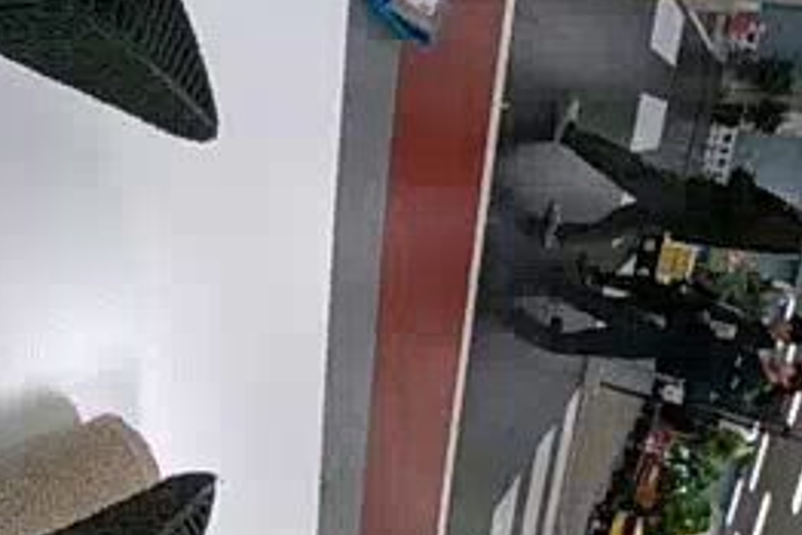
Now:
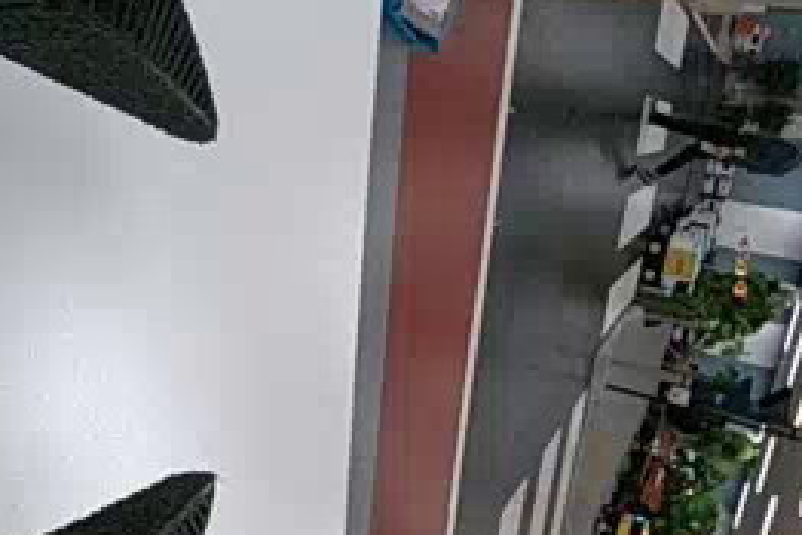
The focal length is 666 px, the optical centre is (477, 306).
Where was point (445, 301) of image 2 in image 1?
[437, 298]
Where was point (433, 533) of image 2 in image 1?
[424, 530]
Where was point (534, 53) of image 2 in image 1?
[527, 49]
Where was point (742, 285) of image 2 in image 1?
[736, 283]
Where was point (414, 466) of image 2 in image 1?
[405, 464]
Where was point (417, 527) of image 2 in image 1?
[409, 525]
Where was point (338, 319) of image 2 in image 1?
[306, 317]
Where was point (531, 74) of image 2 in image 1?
[524, 71]
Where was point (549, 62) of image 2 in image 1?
[543, 59]
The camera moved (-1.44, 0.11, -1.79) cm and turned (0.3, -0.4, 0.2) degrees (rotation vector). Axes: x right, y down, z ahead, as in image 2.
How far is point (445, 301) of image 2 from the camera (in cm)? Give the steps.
Same point in image 1: (437, 298)
Lens distortion: small
Without the rotation = (437, 298) rotated by (-0.3, 0.4, -0.2) degrees = (442, 302)
Parallax in x = 442 − 445 = -3 px, too small to triangulate
Estimated depth ≈ 299.8 cm
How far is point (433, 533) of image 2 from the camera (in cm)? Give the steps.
Same point in image 1: (424, 530)
Lens distortion: small
Without the rotation = (424, 530) rotated by (-0.3, 0.4, -0.2) degrees = (429, 534)
Parallax in x = 429 − 433 = -4 px, too small to triangulate
Estimated depth ≈ 347.2 cm
